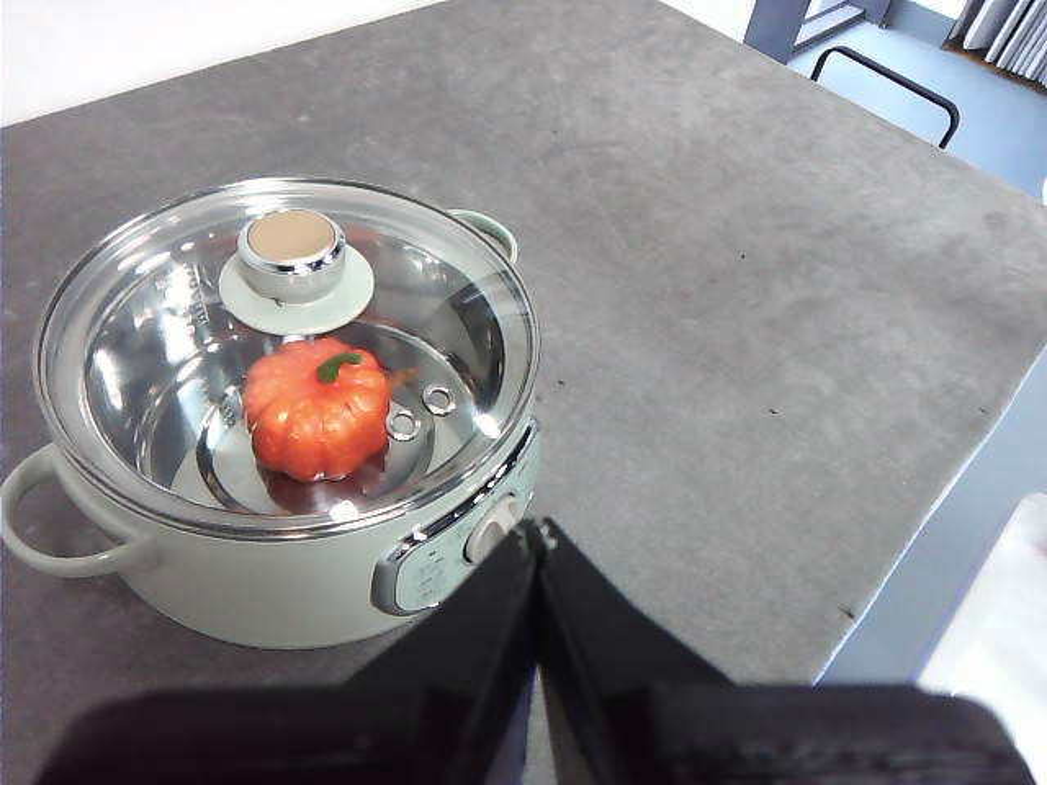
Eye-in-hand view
the lid located at (151, 342) breadth ... 0.242 m
camera-to-lid located at (151, 342) distance ... 0.408 m
range to the orange pumpkin located at (314, 393) ... 0.396 m
